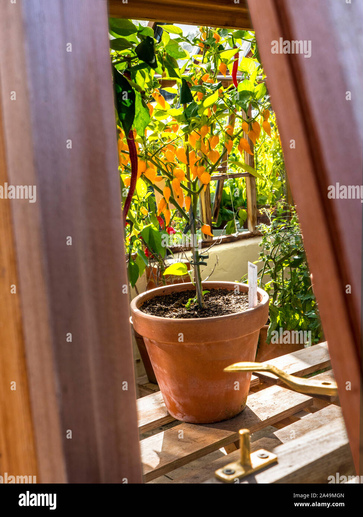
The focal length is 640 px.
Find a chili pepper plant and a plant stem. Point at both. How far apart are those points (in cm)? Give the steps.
Chili pepper plant: pixel (180, 128), depth ≈ 110.8 cm
Plant stem: pixel (194, 233), depth ≈ 121.5 cm
Gap in the image plane ≈ 17.9 cm
Depth gap = 121.5 − 110.8 = 10.7 cm
Total distance = √(gap in the image plane² + depth gap²) = √(17.9² + 10.7²) = 20.9 cm
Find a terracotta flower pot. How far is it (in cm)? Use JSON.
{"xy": [201, 355], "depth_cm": 108.8}
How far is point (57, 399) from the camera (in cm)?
65.4
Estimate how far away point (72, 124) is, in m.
0.656
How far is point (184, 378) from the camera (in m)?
1.108
